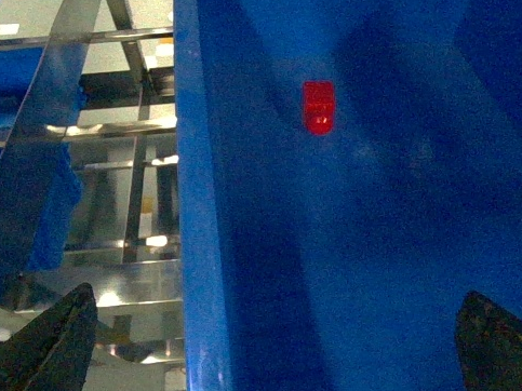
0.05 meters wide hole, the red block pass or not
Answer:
Yes
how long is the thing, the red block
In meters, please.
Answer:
0.061 meters
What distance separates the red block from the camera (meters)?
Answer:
0.453 meters
